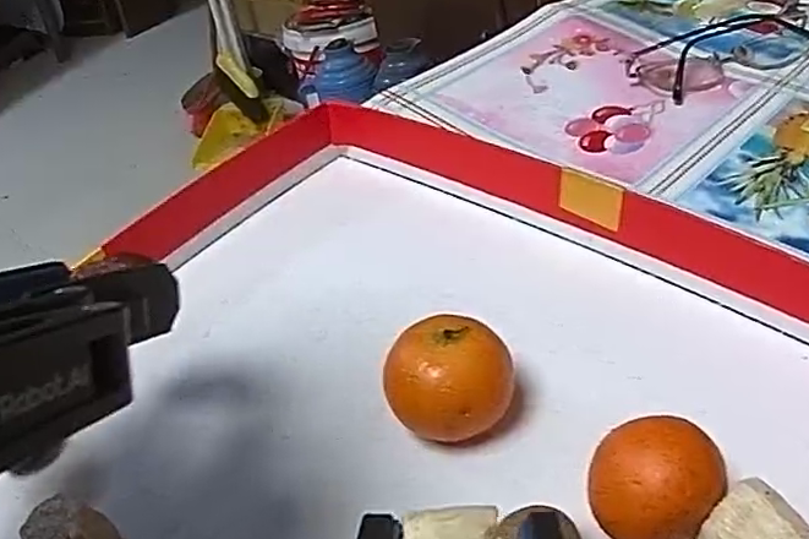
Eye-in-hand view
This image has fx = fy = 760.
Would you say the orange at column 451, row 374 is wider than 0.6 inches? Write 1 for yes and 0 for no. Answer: 1
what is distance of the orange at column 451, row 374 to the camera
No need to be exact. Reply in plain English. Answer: Somewhere near 8 inches.
